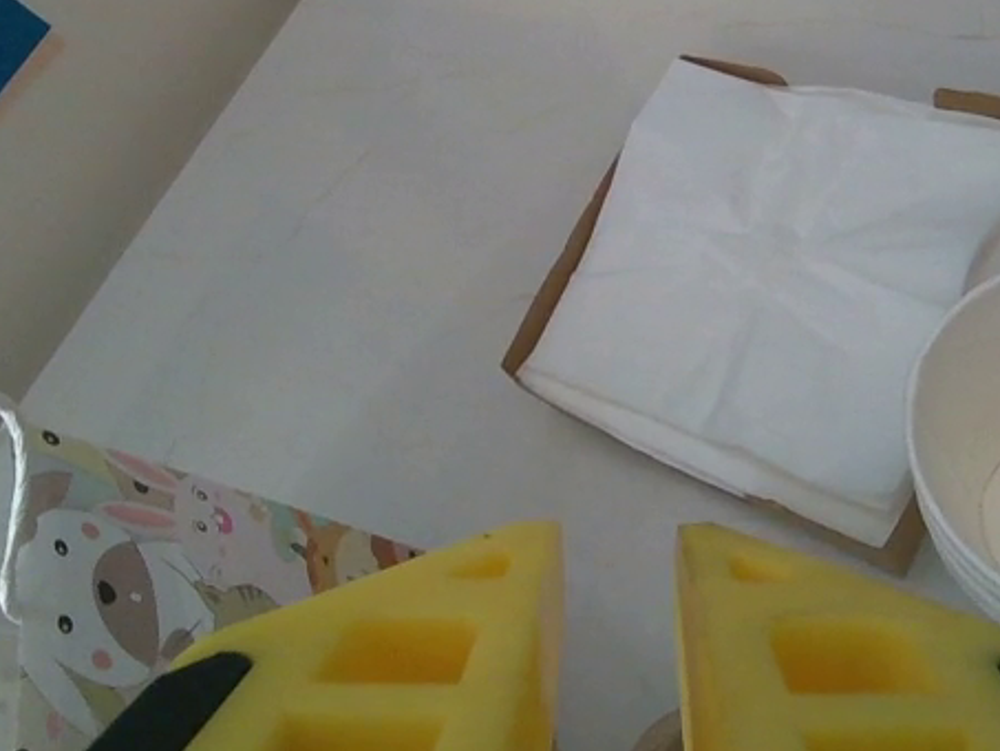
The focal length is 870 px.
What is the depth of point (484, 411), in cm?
50.0
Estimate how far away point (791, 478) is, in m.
0.365
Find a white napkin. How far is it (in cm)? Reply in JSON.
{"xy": [784, 246], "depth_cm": 42.3}
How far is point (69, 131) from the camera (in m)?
0.726
